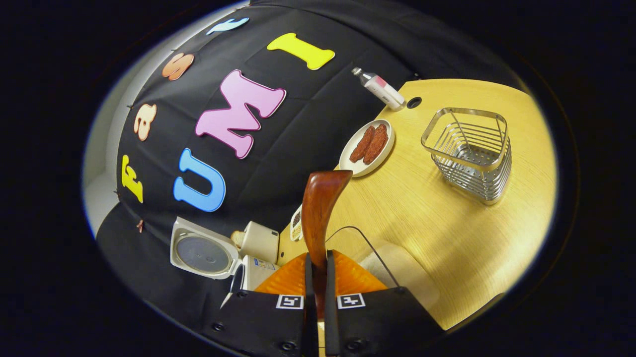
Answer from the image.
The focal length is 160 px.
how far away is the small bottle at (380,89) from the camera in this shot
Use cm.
approx. 34.9cm
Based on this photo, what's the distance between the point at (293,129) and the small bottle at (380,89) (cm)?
approx. 38.3cm
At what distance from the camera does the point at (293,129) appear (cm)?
approx. 61.1cm
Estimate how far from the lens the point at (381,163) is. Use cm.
approx. 36.6cm
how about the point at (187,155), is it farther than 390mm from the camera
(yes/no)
yes
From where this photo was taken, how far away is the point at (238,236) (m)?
approx. 0.549m
